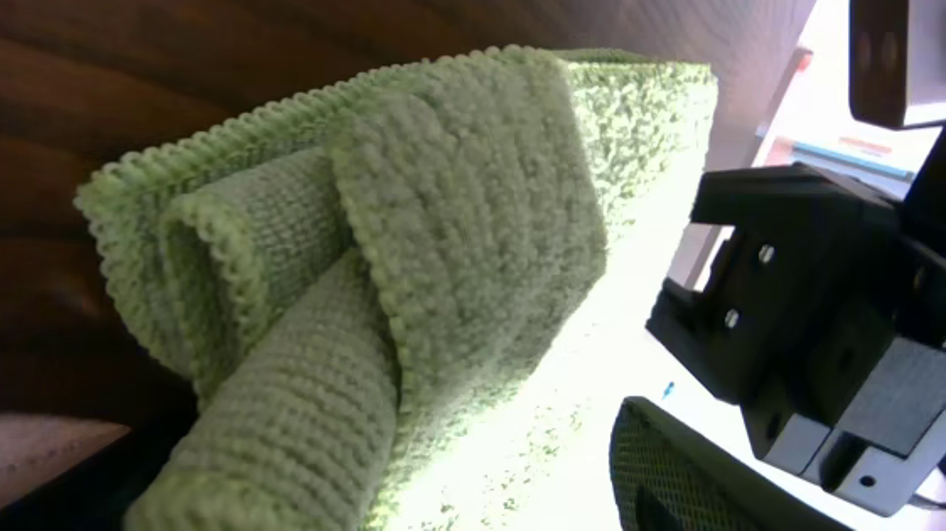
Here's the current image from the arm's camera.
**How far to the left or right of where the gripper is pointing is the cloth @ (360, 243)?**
0.005 m to the left

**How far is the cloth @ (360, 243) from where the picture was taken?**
0.066 m

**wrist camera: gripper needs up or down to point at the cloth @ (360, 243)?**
up

